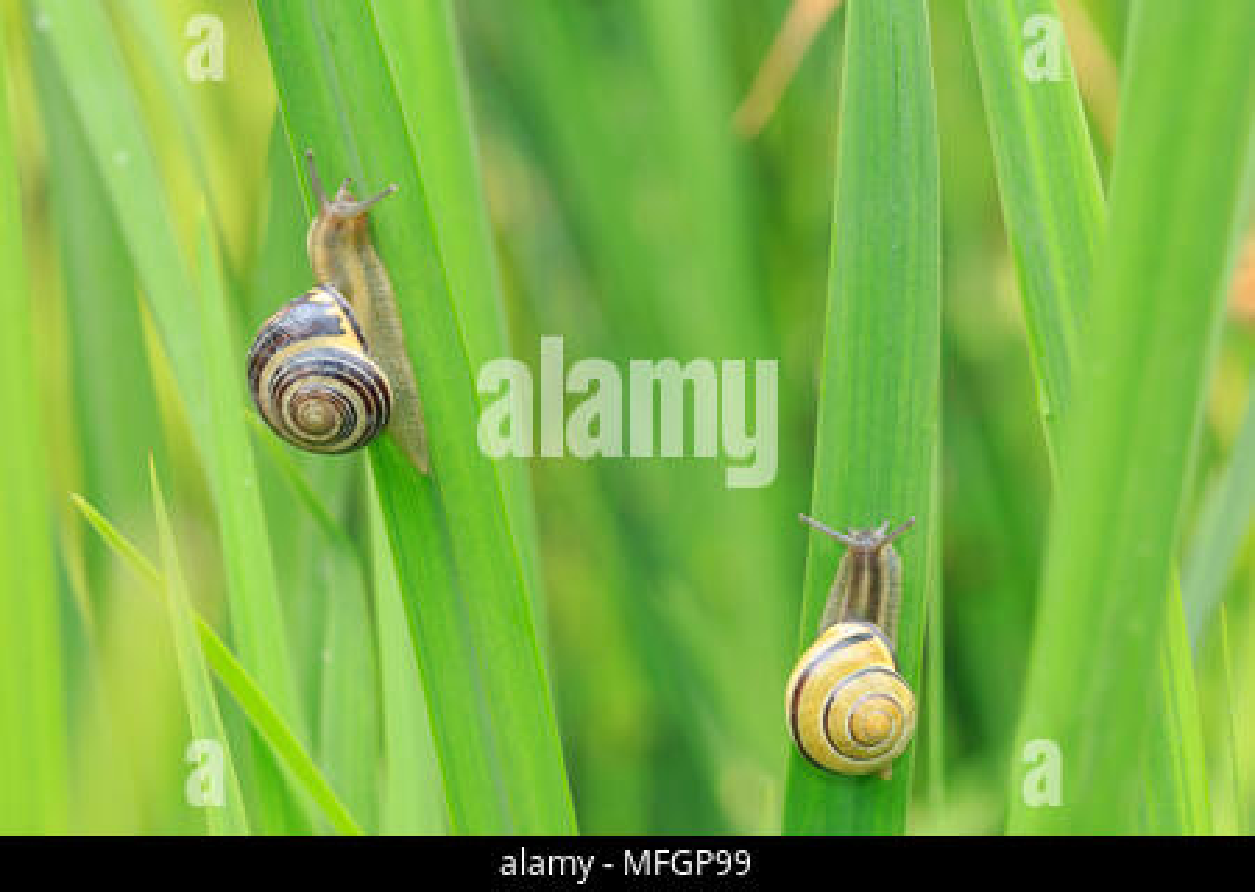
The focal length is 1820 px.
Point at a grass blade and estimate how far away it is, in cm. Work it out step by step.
Location: (196, 678)
Endpoints: (151, 466), (232, 834)
Apparent size = sqrt((232 - 151)**2 + (834 - 466)**2) = 377 px
True size ~ 5.2 cm
Distance from the camera = focal length * true size / apparent size = 1820 * 5.2 / 377 = 25.1 cm
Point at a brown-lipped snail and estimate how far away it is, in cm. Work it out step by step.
Location: (338, 344)
Endpoints: (310, 151), (341, 450)
Apparent size = sqrt((341 - 310)**2 + (450 - 151)**2) = 301 px
True size ~ 4.2 cm
Distance from the camera = focal length * true size / apparent size = 1820 * 4.2 / 301 = 25.4 cm
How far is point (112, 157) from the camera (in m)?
0.278
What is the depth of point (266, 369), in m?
0.266
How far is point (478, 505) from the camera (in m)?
0.238
